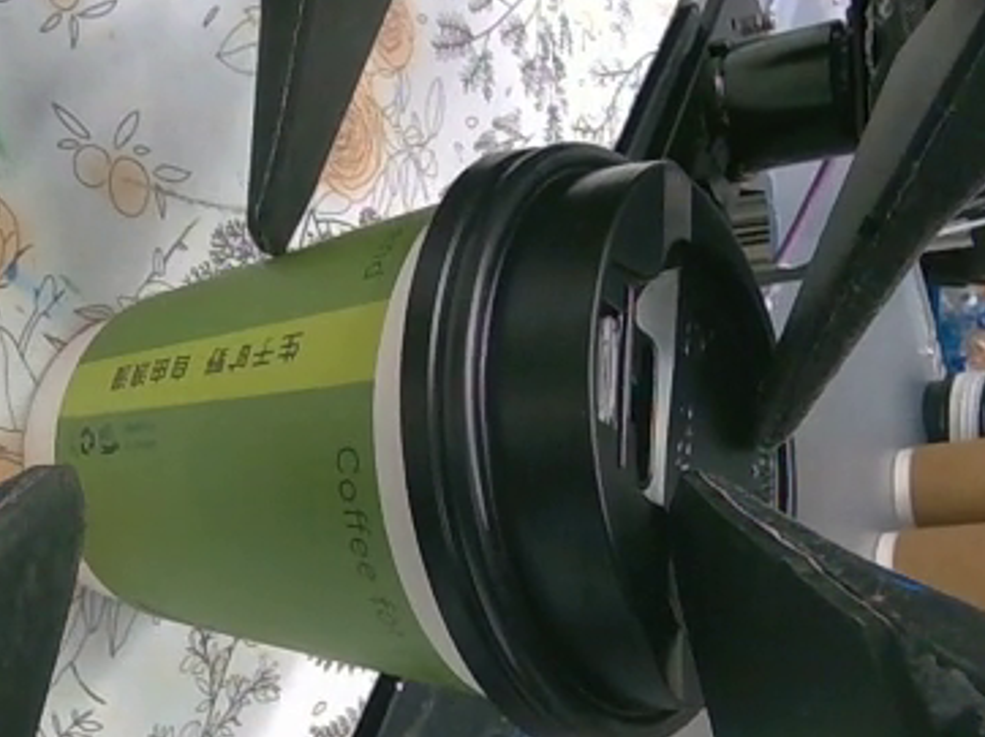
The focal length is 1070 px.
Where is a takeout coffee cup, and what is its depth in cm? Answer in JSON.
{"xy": [390, 450], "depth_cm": 13.4}
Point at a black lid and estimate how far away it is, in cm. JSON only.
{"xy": [529, 357], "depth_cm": 12.9}
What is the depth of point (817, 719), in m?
0.10
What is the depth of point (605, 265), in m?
0.13
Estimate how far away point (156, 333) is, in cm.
18.5
